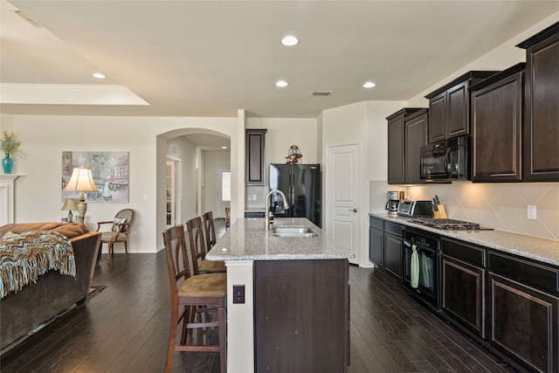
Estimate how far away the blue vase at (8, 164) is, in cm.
527.7
